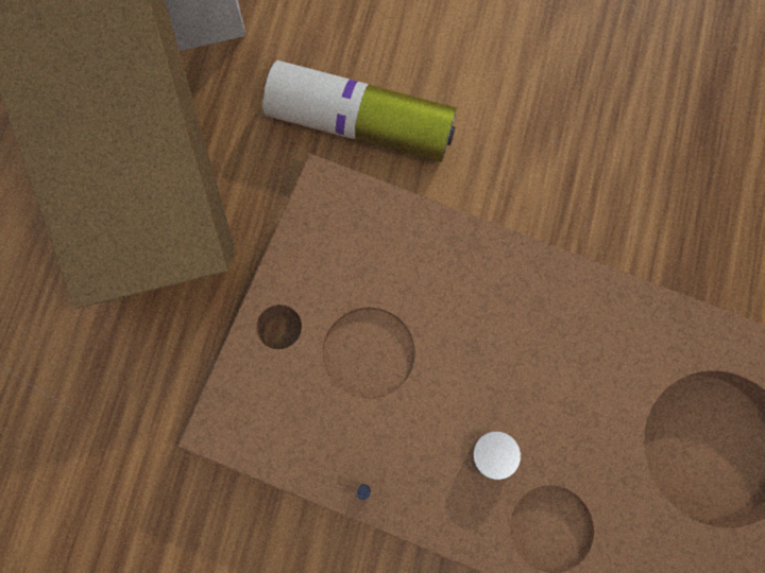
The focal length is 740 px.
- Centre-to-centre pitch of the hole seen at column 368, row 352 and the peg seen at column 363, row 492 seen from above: 5 cm
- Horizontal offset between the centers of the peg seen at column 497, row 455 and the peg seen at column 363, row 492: 4 cm
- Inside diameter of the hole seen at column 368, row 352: 3 cm
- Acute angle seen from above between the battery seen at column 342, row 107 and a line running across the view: 16°
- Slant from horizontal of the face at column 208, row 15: 90°
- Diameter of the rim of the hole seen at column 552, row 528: 3 cm
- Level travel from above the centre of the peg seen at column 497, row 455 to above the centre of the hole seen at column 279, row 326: 8 cm
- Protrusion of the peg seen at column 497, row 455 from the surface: 1 cm
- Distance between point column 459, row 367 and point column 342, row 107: 10 cm
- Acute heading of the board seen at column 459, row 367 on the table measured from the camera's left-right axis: 22°
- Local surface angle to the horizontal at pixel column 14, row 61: 27°
